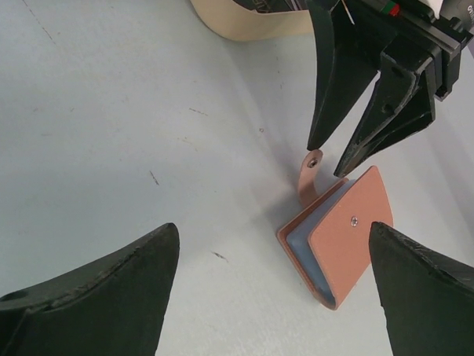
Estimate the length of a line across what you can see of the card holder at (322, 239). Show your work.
Real size ≈ 9.8 cm
Edge pixels: (311, 292), (352, 181)
Size in the image = sqrt((352 - 311)^2 + (292 - 181)^2) = 118 px
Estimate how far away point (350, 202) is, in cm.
27.1
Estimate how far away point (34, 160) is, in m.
0.20
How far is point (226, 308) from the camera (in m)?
0.24
